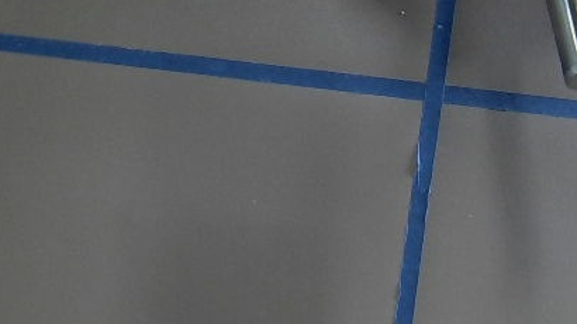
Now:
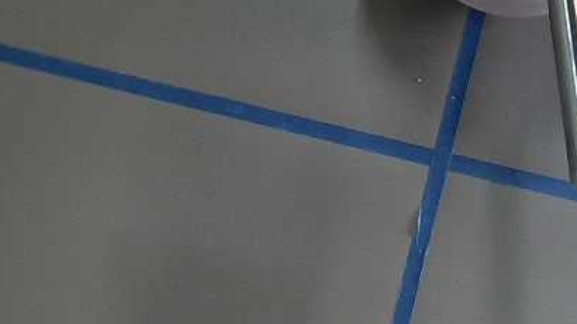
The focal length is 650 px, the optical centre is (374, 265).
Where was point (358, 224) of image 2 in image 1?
[356, 170]
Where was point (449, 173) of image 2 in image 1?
[445, 106]
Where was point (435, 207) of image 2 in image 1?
[434, 143]
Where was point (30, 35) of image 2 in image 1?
[3, 18]
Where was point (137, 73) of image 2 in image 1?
[114, 43]
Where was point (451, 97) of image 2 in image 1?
[437, 27]
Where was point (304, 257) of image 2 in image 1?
[305, 209]
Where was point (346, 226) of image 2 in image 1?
[344, 173]
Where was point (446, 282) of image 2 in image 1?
[454, 219]
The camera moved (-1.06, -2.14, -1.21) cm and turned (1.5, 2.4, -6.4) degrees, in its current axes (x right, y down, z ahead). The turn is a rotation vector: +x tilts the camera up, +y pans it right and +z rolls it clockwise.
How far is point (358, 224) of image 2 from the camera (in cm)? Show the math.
Same point in image 1: (356, 170)
Lens distortion: small
With the camera's turn undone = (356, 170) rotated by (-1.5, -2.4, 6.4) degrees = (339, 184)
Parallax in y = 184 - 224 = -40 px
Pixels from centre = 184 - 265 = -81 px
Depth = (focal length * move down - pixels from centre * move ahead) / parallax = (650 * (-2.14) - (-81) * (-1.21)) / (-40) = (-1391 - 98.01) / (-40) = -1489.01 / (-40) = 37.2 cm
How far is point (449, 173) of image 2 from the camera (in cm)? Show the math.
Same point in image 1: (445, 106)
Lens distortion: small
With the camera's turn undone = (445, 106) rotated by (-1.5, -2.4, 6.4) degrees = (433, 132)
Parallax in y = 132 - 173 = -41 px
Pixels from centre = 132 - 265 = -133 px
Depth = (focal length * move down - pixels from centre * move ahead) / parallax = (650 * (-2.14) - (-133) * (-1.21)) / (-41) = (-1391 - 160.93) / (-41) = -1551.93 / (-41) = 37.9 cm
